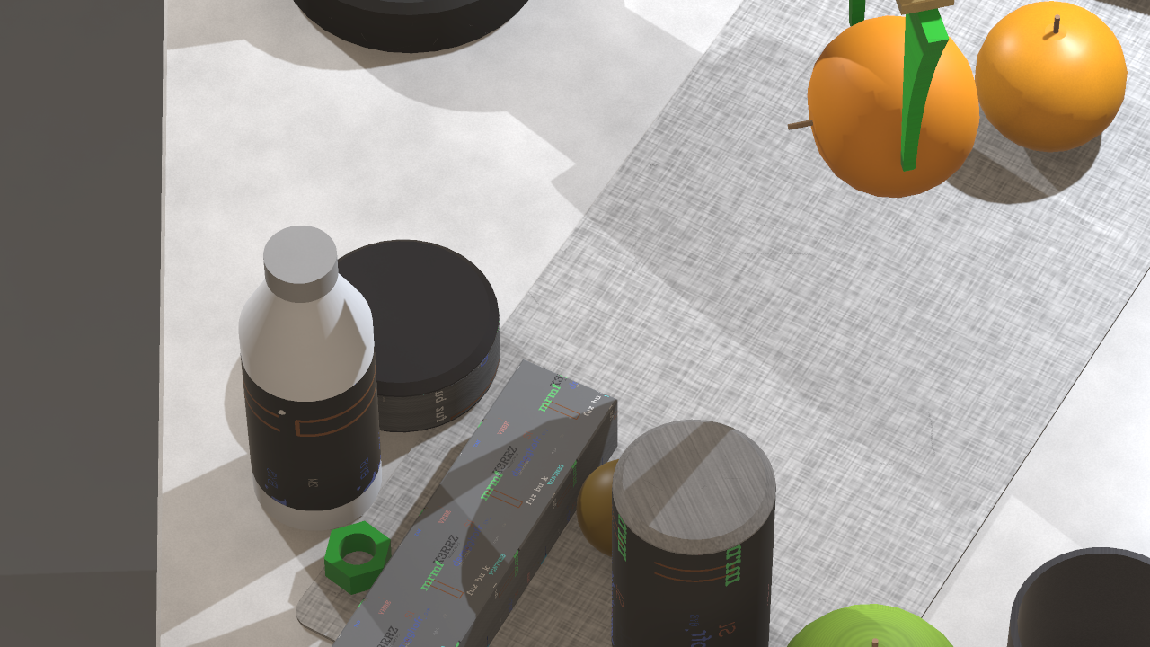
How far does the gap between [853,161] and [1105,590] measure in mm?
204

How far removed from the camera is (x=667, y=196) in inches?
90.16

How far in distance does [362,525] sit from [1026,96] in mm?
358

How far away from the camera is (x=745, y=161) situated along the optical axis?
90.63 inches

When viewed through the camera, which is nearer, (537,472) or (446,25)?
(537,472)

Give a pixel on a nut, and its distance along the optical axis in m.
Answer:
(349, 544), 2.169 m

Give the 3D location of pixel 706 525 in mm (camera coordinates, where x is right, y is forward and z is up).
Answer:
(53, 2035, -81)

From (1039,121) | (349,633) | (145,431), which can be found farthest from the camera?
(145,431)

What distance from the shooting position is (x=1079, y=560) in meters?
2.066

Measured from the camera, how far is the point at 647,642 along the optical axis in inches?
82.40

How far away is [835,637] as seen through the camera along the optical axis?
205.9 centimetres

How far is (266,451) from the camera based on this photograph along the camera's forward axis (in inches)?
84.53

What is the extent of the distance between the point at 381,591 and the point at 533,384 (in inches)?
4.87

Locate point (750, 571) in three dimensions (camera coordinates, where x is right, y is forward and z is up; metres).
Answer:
(0.071, 2.058, -0.100)

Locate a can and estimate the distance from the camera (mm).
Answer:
(692, 538), 2031 mm

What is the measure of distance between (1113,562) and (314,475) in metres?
0.340

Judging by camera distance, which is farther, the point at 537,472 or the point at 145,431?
the point at 145,431

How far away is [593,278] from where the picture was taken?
2.263 meters

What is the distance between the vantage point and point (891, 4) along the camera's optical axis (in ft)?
7.733
